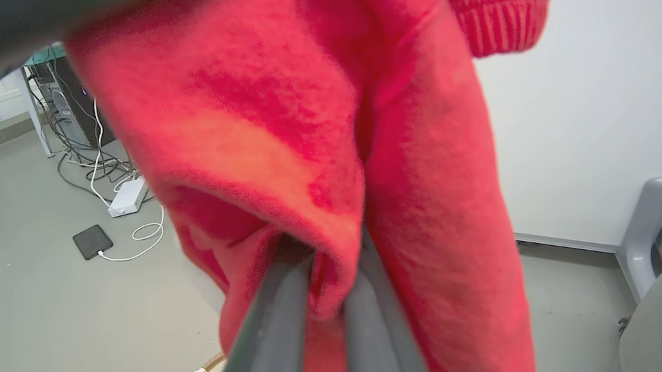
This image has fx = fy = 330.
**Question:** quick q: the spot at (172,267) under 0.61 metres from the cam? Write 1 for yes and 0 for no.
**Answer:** 0

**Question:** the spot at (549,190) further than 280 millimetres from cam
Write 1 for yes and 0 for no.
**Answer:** 1

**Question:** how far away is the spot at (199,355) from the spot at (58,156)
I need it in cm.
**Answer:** 168.9 centimetres

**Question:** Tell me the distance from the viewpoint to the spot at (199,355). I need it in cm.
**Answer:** 64.4 centimetres

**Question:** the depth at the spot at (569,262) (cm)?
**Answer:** 71.8 centimetres

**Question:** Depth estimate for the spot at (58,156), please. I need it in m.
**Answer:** 1.718 metres

